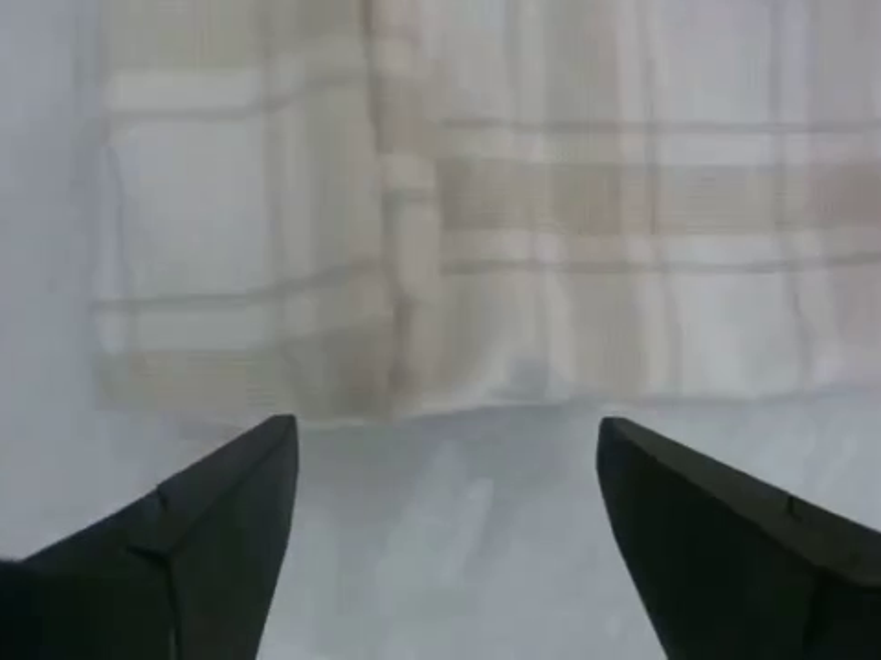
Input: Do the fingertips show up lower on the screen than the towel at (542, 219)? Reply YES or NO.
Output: YES.
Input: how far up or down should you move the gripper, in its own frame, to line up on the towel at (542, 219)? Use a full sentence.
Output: The TCP, moving up or down in gripper coordinates to center on the towel at (542, 219), needs to go 2.9 centimeters up.
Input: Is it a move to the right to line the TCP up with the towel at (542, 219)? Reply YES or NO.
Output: YES
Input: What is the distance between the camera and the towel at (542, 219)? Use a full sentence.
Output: From the lens, the towel at (542, 219) is about 15.7 centimeters away.
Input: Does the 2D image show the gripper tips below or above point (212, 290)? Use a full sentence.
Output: The gripper tips appear below point (212, 290) in the 2D image.
